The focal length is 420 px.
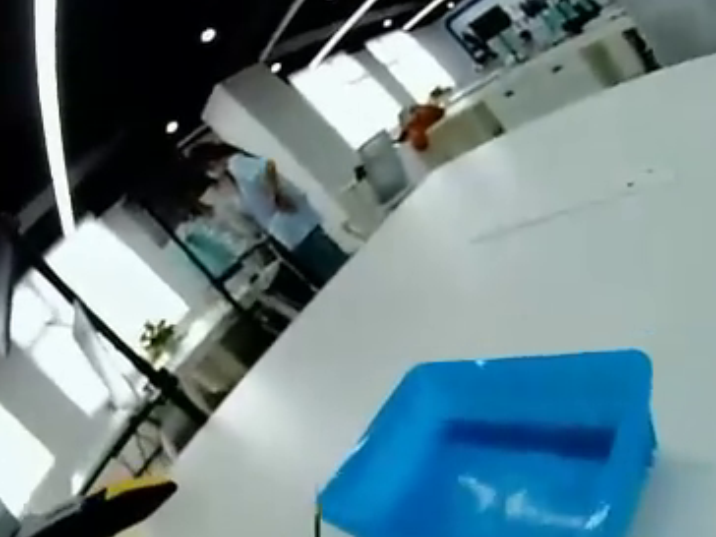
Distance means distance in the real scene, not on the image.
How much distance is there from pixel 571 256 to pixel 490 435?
0.673ft

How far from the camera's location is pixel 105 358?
718 mm

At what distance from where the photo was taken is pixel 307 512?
294mm

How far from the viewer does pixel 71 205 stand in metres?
3.375

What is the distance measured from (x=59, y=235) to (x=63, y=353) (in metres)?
1.295

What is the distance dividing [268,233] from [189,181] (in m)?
0.556

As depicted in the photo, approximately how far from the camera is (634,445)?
125 millimetres

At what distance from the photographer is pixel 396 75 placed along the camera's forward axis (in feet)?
19.192

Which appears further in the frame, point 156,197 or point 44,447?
point 44,447

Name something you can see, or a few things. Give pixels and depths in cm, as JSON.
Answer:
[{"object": "container", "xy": [514, 486], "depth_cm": 19.3}]

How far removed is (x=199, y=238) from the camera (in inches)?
72.07

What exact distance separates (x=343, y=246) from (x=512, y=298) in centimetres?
218.2

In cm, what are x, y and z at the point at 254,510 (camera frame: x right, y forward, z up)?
(-9.9, 34.3, -23.2)

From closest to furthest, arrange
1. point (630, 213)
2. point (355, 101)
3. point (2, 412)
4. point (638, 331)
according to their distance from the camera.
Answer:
point (638, 331) < point (630, 213) < point (2, 412) < point (355, 101)

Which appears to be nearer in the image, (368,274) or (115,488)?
(115,488)

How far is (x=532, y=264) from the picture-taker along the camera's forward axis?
395 mm

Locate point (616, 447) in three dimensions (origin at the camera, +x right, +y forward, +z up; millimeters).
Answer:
(102, 127, -60)

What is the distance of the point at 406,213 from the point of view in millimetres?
968
